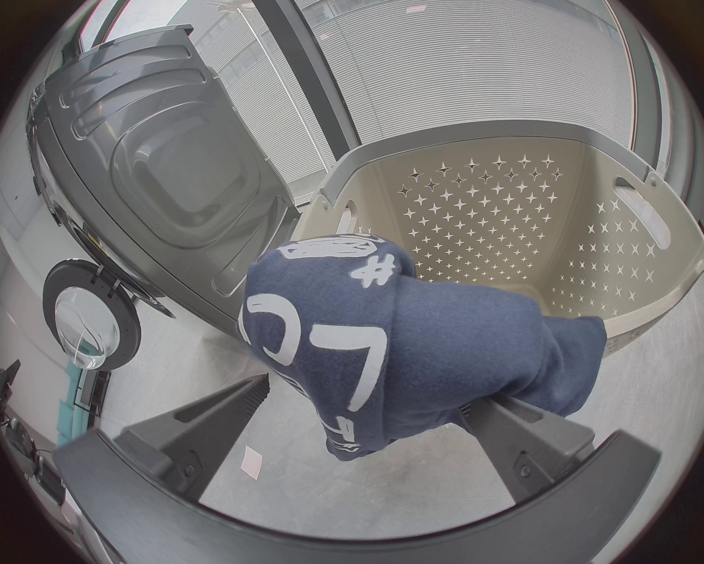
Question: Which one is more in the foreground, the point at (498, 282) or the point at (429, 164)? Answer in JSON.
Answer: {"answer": "point at (429, 164)"}

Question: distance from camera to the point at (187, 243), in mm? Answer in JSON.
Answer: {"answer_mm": 248}

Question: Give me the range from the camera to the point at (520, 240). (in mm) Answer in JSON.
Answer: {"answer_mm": 269}

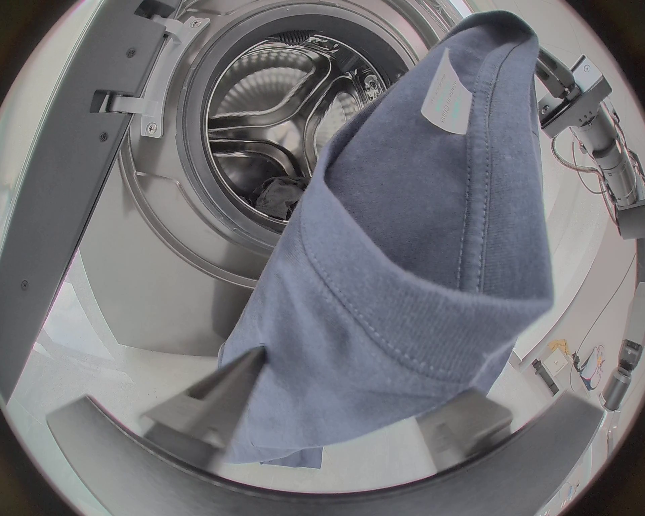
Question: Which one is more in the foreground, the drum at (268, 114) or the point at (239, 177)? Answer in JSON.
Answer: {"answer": "drum at (268, 114)"}

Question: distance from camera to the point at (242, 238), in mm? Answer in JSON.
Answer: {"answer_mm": 201}

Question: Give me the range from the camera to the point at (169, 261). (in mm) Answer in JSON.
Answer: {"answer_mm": 170}

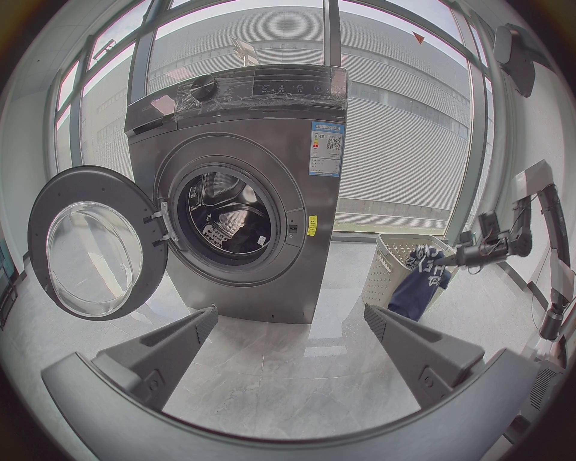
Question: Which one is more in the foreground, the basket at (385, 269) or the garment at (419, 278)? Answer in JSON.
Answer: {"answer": "garment"}

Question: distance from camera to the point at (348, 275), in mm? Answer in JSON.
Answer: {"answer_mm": 883}

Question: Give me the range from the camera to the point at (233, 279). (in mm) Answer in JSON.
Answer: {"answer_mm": 493}

